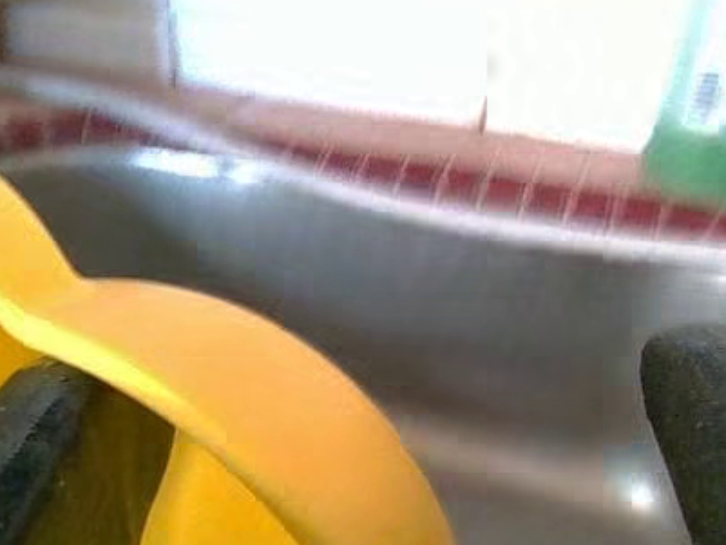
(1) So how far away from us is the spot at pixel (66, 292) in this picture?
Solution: Seen from the camera, the spot at pixel (66, 292) lies at a depth of 7.8 cm.
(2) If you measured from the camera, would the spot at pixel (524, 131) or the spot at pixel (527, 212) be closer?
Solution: The spot at pixel (524, 131) and the spot at pixel (527, 212) differ in depth, and the closer of them is the spot at pixel (527, 212).
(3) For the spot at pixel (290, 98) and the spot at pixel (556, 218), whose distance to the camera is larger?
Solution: Of the spot at pixel (290, 98) and the spot at pixel (556, 218), the one sitting further away is the spot at pixel (290, 98).
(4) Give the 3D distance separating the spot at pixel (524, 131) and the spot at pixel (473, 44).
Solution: A string stretched from the spot at pixel (524, 131) to the spot at pixel (473, 44) would measure 5.0 cm.
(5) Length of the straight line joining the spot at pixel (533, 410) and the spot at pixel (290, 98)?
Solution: The vector from the spot at pixel (533, 410) to the spot at pixel (290, 98) has a length of 21.6 cm.
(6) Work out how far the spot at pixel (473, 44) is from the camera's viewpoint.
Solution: The spot at pixel (473, 44) sits 36.6 cm from the camera.
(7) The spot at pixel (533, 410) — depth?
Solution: The distance from the camera to the spot at pixel (533, 410) is 33.5 cm.
